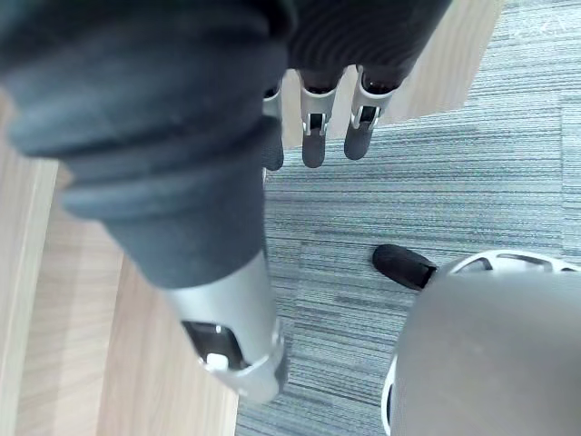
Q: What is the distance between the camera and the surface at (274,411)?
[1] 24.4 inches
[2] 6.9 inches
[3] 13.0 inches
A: [1]
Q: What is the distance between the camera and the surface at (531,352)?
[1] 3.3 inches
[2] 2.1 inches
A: [1]
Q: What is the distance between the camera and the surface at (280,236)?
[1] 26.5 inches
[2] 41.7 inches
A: [1]
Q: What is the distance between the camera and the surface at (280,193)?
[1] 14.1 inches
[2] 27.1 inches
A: [2]
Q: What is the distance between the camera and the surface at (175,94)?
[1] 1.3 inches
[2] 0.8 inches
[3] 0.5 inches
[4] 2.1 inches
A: [1]
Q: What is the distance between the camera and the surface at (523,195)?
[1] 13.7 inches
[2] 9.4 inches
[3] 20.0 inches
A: [3]
